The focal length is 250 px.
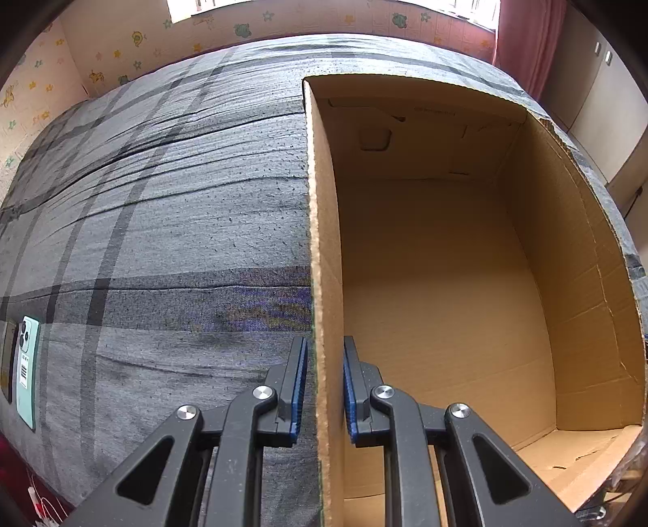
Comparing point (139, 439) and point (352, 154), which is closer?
point (139, 439)

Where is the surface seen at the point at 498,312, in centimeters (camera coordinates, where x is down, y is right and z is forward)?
(2.8, 15.5, 17.6)

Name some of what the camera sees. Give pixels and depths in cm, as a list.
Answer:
- cardboard box (324, 284): 8.4 cm

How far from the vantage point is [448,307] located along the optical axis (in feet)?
0.59

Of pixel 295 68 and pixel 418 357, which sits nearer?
pixel 418 357

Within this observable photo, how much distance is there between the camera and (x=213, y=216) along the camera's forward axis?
8.99 inches

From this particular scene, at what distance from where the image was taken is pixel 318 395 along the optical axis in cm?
6.6

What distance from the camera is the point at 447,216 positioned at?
0.22 meters

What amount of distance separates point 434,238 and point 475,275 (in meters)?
0.05

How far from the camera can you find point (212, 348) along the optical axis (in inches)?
6.86

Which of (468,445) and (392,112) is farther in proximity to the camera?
(392,112)

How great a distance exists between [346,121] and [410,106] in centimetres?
5.7

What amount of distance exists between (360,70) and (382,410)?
566mm

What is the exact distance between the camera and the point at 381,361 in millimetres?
168

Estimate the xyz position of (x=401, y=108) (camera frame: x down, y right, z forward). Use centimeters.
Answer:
(-14.4, 6.8, 16.5)

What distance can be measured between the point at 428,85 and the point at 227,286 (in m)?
0.24

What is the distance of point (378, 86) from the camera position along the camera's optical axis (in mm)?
148

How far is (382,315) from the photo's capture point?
0.18 m
